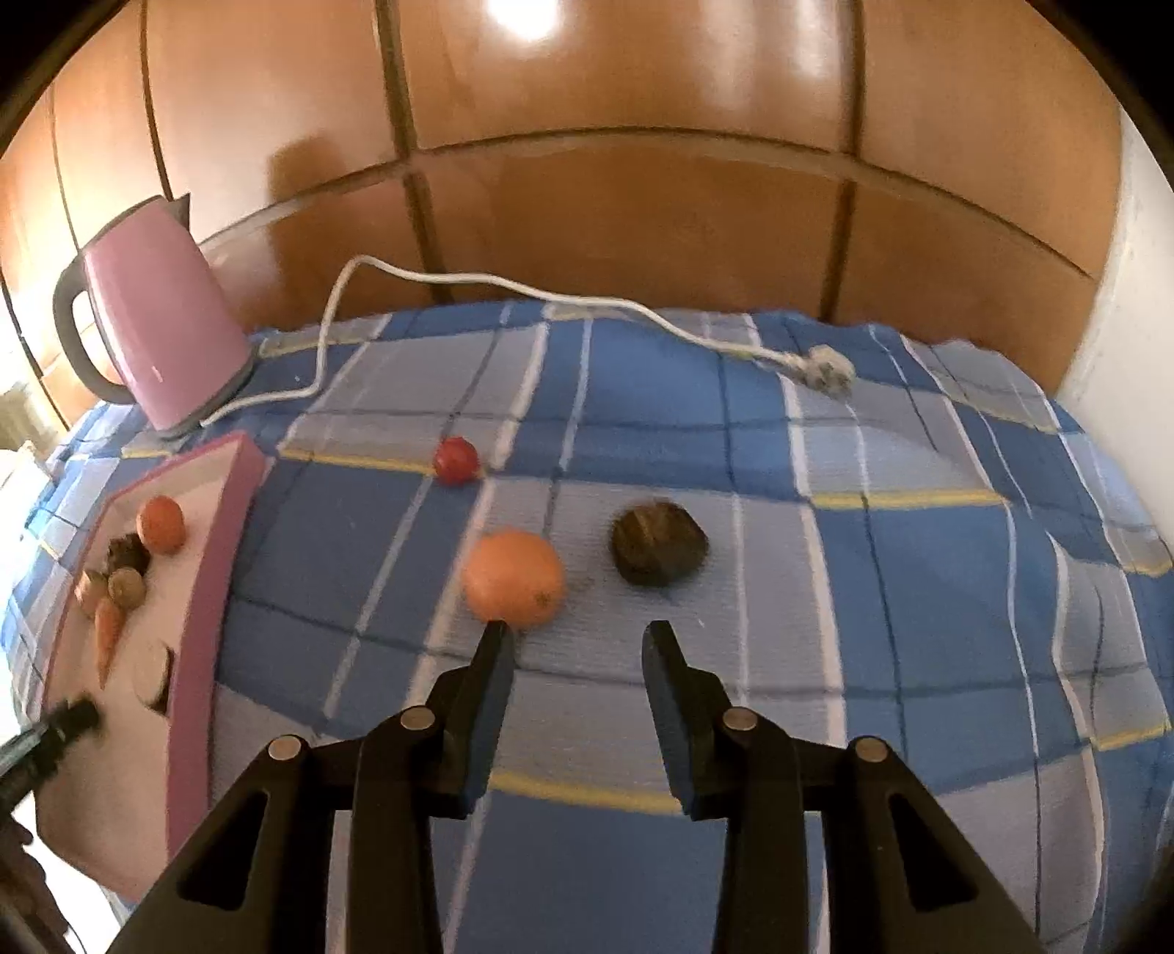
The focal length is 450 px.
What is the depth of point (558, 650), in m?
0.179
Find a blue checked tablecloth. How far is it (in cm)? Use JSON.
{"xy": [843, 587], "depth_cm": 18.5}
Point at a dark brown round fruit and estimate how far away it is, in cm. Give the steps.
Location: (658, 541)
Endpoints: (612, 561), (699, 526)
Apparent size = sqrt((699 - 612)**2 + (561 - 526)**2) = 94 px
Real size ~ 4.1 cm
Distance = focal length * real size / apparent size = 450 * 4.1 / 94 = 19.6 cm
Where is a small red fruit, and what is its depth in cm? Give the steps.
Location: (456, 459)
Endpoints: (450, 437), (462, 486)
Apparent size = sqrt((462 - 450)**2 + (486 - 437)**2) = 50 px
Real size ~ 2.7 cm
Distance = focal length * real size / apparent size = 450 * 2.7 / 50 = 24.3 cm
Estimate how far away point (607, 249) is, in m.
0.349
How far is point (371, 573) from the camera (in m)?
0.208
